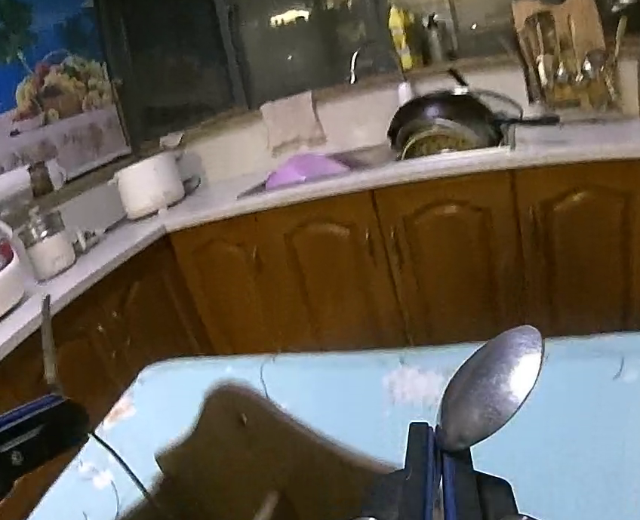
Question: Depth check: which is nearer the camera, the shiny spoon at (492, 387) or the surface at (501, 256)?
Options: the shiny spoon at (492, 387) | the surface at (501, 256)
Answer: the shiny spoon at (492, 387)

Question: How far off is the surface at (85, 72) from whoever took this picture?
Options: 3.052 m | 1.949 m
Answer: 1.949 m

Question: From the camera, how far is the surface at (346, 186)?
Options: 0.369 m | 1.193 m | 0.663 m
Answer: 1.193 m

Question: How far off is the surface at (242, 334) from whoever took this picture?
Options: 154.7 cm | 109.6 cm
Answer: 154.7 cm

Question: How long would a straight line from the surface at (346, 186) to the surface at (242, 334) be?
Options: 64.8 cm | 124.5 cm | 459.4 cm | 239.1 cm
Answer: 64.8 cm

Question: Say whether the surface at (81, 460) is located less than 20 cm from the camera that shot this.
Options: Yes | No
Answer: No

